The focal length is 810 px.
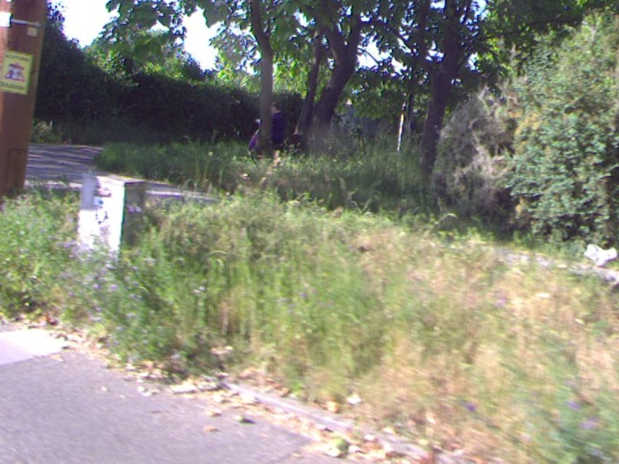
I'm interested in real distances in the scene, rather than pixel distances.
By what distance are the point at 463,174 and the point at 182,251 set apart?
18.5 feet

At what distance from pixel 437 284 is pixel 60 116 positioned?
58.2ft

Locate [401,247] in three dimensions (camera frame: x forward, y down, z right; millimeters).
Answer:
(6017, 111, 695)

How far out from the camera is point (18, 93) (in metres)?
6.49

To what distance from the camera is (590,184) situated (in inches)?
348

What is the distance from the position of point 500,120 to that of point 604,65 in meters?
1.43

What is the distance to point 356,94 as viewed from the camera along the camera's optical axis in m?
23.2

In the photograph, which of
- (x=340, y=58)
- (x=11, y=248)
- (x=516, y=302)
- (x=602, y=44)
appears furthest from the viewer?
(x=340, y=58)

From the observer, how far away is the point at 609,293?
5.89 meters

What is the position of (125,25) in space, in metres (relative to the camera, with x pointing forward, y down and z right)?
(11.76, -2.84, -2.58)

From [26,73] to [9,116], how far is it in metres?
0.34

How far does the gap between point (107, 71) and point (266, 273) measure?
57.9 feet

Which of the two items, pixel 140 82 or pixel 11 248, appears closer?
pixel 11 248

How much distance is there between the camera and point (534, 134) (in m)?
9.24

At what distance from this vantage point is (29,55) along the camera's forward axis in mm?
6481

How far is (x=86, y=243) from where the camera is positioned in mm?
5317

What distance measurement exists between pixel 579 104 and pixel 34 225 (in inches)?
244

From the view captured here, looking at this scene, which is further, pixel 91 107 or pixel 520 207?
pixel 91 107

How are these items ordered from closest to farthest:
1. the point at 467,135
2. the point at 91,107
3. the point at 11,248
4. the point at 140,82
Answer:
the point at 11,248 → the point at 467,135 → the point at 91,107 → the point at 140,82

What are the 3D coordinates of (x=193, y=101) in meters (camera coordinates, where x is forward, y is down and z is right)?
(23.85, -3.66, -3.27)

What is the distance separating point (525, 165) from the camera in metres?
9.41

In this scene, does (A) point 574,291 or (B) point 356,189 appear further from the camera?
(B) point 356,189

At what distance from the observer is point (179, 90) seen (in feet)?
77.6
